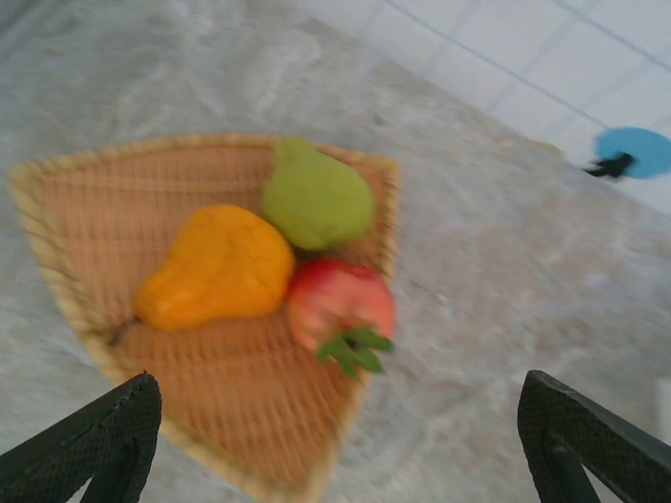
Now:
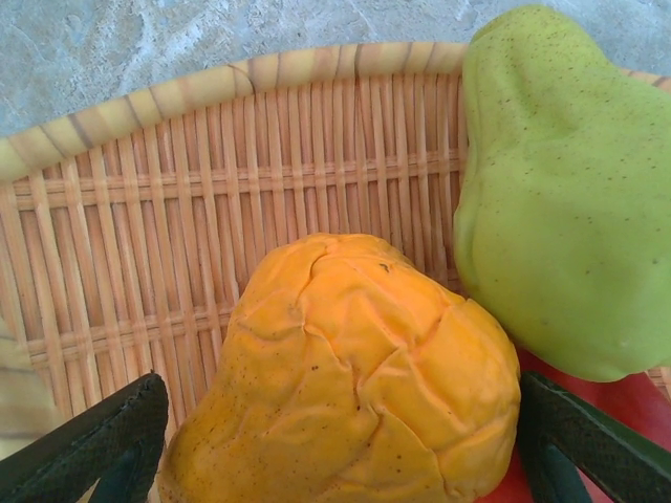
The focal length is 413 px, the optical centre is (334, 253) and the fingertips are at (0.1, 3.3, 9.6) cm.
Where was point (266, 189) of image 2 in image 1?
[178, 190]
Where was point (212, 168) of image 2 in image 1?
[154, 178]
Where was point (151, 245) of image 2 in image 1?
[121, 208]
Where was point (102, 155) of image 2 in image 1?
[104, 166]
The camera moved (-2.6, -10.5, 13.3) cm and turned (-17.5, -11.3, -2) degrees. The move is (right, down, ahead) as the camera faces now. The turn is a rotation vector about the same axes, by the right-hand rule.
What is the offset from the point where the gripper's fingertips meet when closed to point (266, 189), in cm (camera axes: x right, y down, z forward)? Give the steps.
Match in image 1: (178, 190)
Lens distortion: small
Without the rotation = (178, 190) rotated by (17.5, 11.3, 2) degrees = (260, 53)
Shift in y = 53 - 189 = -136 px
Pixels from centre = 53 - 253 = -200 px
Depth = (focal length * move down - pixels from centre * move ahead) / shift = (413 * (-10.5) - (-200) * 13.3) / (-136) = (-4336.5 - (-2660)) / (-136) = -1676.5 / (-136) = 12.3 cm
Right of the camera = (x - centre x) * depth / focal length = (266 - 334) * 12.3 / 413 = -2.0 cm
Down from the camera = (y - centre y) * depth / focal length = (189 - 253) * 12.3 / 413 = -1.9 cm
Offset = (right, down, depth) - fingertips = (-2.0, -1.9, 12.3) - (0.1, 3.3, 9.6) = (-2.1, -5.2, 2.7) cm
Between the fingers? no
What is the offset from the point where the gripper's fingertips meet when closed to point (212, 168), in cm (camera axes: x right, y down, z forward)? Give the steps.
Match in image 1: (154, 178)
Lens distortion: small
Without the rotation = (154, 178) rotated by (17.5, 11.3, 2) degrees = (236, 40)
Shift in y = 40 - 168 = -128 px
Pixels from centre = 40 - 253 = -213 px
Depth = (focal length * move down - pixels from centre * move ahead) / shift = (413 * (-10.5) - (-213) * 13.3) / (-128) = (-4336.5 - (-2832.9)) / (-128) = -1503.6 / (-128) = 11.7 cm
Right of the camera = (x - centre x) * depth / focal length = (212 - 334) * 11.7 / 413 = -3.5 cm
Down from the camera = (y - centre y) * depth / focal length = (168 - 253) * 11.7 / 413 = -2.4 cm
Offset = (right, down, depth) - fingertips = (-3.5, -2.4, 11.7) - (0.1, 3.3, 9.6) = (-3.6, -5.7, 2.1) cm
Between the fingers? no
